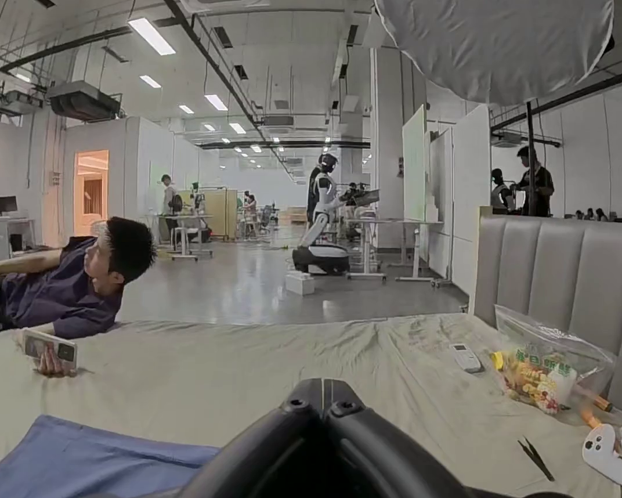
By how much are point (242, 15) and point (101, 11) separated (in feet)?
9.477

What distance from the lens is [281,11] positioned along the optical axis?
553.7 cm

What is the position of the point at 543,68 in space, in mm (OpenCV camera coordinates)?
(784, -613, 819)

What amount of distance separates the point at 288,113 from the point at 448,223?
18.342ft

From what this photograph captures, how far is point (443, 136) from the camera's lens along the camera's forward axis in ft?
11.761

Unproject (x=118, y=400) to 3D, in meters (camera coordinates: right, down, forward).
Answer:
(-0.395, 0.307, 0.554)

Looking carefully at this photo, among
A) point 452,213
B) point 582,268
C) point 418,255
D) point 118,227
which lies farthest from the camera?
point 418,255

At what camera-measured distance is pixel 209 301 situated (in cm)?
315.9

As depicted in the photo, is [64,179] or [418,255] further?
[64,179]

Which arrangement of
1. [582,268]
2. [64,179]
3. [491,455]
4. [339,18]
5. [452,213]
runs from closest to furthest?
1. [491,455]
2. [582,268]
3. [452,213]
4. [339,18]
5. [64,179]

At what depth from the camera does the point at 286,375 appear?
71.5cm

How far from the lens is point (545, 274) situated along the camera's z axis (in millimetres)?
673

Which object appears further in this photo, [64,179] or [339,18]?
[64,179]

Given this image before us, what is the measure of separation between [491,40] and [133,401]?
56.68 inches

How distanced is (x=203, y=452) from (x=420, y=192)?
3908 millimetres

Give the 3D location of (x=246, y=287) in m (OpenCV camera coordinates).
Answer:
(-0.730, 0.439, 3.690)

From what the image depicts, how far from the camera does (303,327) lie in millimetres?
1030

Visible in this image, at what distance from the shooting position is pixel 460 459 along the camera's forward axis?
0.402 meters

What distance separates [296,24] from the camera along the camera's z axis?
5860 mm

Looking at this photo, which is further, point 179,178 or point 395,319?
point 179,178

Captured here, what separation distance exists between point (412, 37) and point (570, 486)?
1354 millimetres

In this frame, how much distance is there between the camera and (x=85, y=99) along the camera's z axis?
5378mm

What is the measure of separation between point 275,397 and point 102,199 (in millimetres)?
7719
